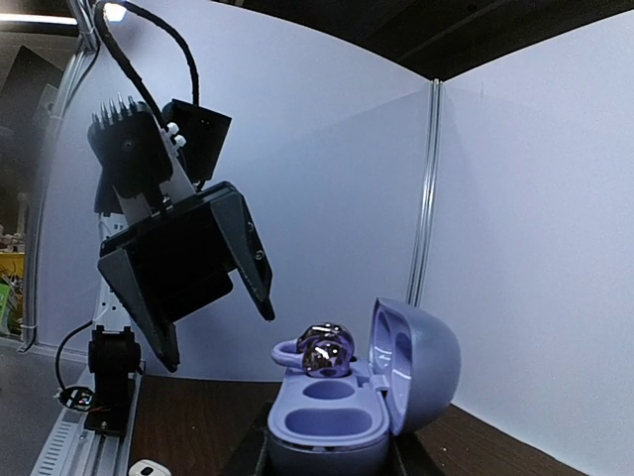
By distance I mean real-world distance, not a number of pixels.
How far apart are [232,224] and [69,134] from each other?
701 mm

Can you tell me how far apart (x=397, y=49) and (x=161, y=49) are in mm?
3257

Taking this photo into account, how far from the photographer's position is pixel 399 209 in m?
0.950

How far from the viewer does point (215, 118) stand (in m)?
0.251

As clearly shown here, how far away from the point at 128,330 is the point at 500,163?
2.905 feet

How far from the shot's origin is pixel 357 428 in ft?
0.219

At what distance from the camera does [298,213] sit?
0.824 metres

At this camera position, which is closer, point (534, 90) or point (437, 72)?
point (534, 90)

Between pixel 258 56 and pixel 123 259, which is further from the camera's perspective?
pixel 258 56

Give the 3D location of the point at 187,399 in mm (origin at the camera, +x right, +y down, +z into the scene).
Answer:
(-266, 324, 577)

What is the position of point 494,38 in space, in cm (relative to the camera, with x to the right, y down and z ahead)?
(169.5, -193.1, 259.9)

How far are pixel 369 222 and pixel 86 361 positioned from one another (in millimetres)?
796

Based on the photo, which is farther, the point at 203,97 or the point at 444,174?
the point at 444,174

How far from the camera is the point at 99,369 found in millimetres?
430

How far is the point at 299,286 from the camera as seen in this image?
0.831 meters

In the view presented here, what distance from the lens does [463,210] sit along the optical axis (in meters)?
0.858

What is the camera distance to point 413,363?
66mm

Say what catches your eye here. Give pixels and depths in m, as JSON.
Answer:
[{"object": "lid", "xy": [416, 362], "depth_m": 0.066}]
